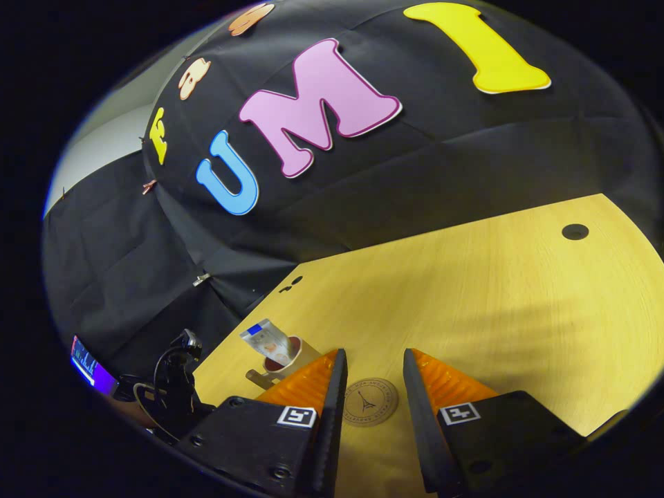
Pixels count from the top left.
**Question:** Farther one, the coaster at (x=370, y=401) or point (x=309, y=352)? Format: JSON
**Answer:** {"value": "point (x=309, y=352)"}

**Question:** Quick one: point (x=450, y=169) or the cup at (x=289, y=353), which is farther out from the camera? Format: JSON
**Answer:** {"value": "point (x=450, y=169)"}

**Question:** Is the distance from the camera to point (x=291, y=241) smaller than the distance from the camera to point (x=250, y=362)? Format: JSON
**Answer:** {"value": false}

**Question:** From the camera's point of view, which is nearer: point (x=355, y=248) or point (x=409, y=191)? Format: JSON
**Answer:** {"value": "point (x=409, y=191)"}

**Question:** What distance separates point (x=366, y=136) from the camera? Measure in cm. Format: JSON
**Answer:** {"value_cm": 42.2}

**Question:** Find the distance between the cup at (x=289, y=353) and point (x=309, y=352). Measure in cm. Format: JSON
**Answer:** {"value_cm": 3.5}

